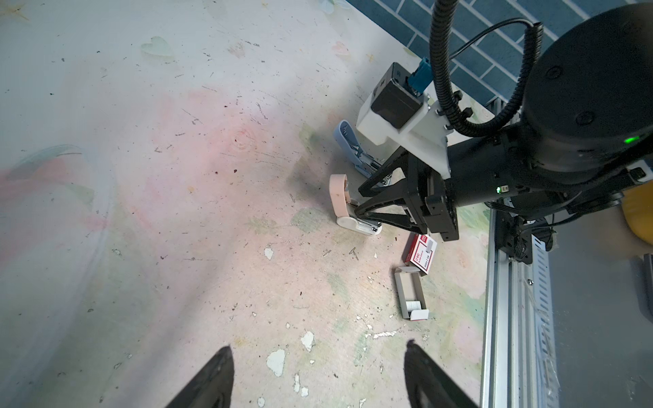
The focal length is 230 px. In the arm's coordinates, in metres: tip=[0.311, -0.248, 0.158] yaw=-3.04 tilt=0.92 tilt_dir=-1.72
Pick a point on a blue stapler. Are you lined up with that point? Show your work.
Blue stapler: pixel (348, 141)
Where the gripper would land if it went straight down: (267, 341)
Error right in the image ~ 0.082 m
Error up in the image ~ 0.224 m
Image right, in the arm's axes = (cos(yaw), sin(yaw)) = (cos(-3.04), sin(-3.04)) = (-0.995, -0.101)
Image up, in the arm's axes = (-sin(yaw), cos(yaw)) = (0.101, -0.995)
Move = error right * image right + error up * image up = 0.082 * (-0.995, -0.101) + 0.224 * (0.101, -0.995) = (-0.059, -0.231) m
Goal = tip + move = (0.311, -0.248) + (-0.059, -0.231) = (0.252, -0.479) m
Length of the move = sqrt((-0.059)**2 + (-0.231)**2) = 0.238 m
Lined up (within 0.02 m)? 0.238 >= 0.02, so no
